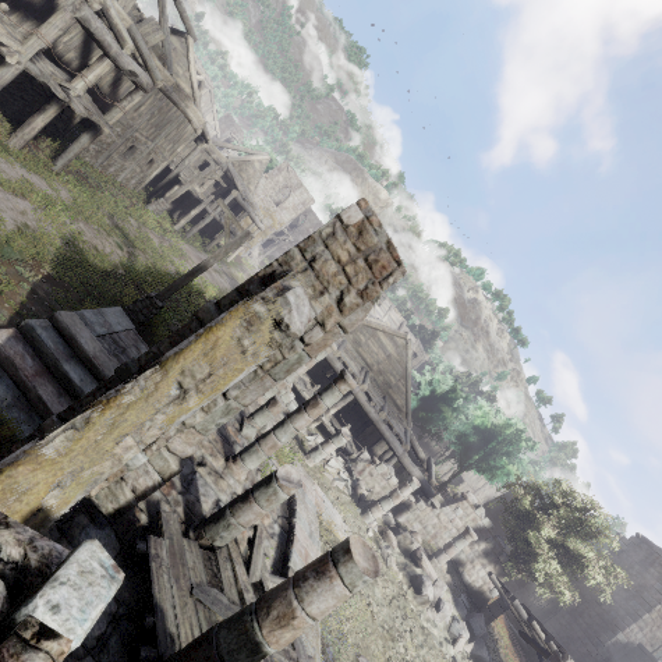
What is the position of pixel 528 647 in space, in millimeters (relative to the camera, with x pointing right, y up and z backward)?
(11533, -18377, -27571)

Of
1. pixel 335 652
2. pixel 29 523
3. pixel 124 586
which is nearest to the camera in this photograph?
pixel 29 523

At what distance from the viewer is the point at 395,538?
19.5 meters

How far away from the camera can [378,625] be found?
572 inches

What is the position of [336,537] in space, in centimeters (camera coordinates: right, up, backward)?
(17, -723, -1632)

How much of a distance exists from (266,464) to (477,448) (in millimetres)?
25164

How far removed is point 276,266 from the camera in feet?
21.2

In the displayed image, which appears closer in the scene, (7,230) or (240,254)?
(7,230)

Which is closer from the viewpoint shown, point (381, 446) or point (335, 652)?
point (335, 652)

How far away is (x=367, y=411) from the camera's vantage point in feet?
79.3

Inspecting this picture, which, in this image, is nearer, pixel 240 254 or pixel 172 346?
pixel 172 346

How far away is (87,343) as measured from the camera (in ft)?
31.9

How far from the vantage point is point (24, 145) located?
47.2ft

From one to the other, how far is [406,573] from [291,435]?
33.1ft

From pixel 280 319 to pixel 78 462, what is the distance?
2.63m

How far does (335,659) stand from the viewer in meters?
11.2

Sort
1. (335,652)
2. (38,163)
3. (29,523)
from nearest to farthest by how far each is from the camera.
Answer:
(29,523) < (335,652) < (38,163)

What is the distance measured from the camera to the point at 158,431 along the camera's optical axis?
204 inches

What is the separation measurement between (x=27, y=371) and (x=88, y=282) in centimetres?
579

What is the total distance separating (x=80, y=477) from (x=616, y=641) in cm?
3108

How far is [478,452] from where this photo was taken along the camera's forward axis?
35.4 meters

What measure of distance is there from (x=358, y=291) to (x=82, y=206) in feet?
45.6

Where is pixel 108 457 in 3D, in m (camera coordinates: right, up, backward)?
(-2.38, -1.33, -4.82)
